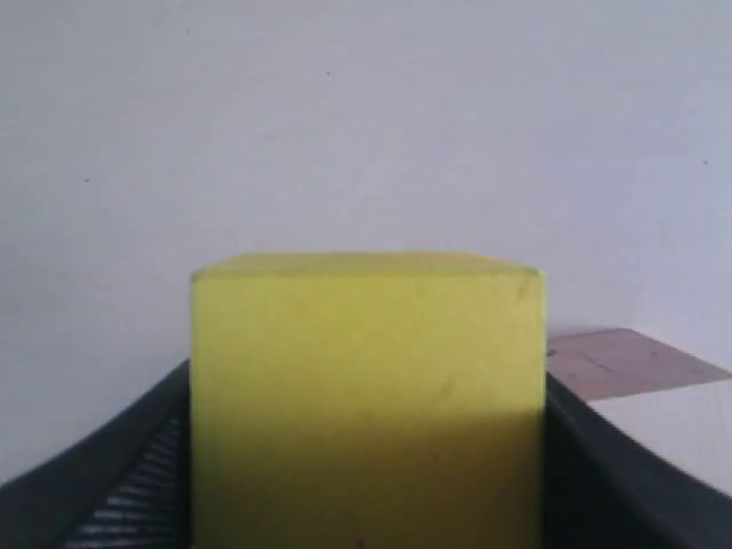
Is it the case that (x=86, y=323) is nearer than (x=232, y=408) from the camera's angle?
No

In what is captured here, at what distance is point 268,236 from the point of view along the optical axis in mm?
266

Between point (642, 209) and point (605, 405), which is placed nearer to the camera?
point (605, 405)

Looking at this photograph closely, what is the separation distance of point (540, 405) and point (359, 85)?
0.197 meters

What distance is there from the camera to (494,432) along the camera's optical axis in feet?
0.330

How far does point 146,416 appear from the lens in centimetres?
8.8

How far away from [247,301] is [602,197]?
0.222 meters

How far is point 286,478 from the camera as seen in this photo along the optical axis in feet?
0.326

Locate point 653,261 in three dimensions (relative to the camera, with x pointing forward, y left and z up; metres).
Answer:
(0.275, -0.141, -0.006)

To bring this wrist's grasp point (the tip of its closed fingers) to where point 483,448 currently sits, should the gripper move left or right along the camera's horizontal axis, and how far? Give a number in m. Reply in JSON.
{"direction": "right", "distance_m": 0.020}

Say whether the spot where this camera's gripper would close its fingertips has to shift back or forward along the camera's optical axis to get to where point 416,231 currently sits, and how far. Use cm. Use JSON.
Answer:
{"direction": "forward", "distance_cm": 14.9}

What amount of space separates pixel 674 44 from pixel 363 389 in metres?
0.252

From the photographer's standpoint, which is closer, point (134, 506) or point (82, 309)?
point (134, 506)

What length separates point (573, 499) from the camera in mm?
85

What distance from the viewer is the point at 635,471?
0.252 feet

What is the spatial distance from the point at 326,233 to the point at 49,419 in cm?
15.7

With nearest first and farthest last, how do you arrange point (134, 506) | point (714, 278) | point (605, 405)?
point (134, 506) < point (605, 405) < point (714, 278)

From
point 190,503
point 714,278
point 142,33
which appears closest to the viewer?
point 190,503

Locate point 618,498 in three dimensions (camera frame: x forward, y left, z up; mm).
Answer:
(71, -32, -31)

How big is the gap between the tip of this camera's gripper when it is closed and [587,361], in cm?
15.2

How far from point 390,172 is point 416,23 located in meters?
0.068

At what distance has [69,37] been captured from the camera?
25.4 centimetres

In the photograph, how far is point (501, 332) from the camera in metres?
0.100

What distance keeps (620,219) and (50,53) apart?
274 millimetres

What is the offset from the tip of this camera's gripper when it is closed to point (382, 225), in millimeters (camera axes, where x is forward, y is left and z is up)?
(148, -7, 43)

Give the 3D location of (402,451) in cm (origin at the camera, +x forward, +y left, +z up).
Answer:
(10.0, -0.7, -3.6)

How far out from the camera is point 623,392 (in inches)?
7.97
